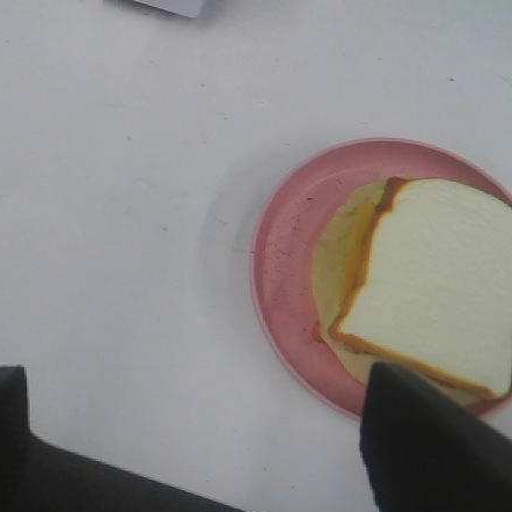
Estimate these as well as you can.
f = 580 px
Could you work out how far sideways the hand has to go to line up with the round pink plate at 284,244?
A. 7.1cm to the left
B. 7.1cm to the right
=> B.
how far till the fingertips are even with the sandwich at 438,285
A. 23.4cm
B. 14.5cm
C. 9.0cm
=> A.
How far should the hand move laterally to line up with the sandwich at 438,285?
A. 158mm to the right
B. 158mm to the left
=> A.
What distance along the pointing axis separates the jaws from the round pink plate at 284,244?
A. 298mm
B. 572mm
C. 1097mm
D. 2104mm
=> A.
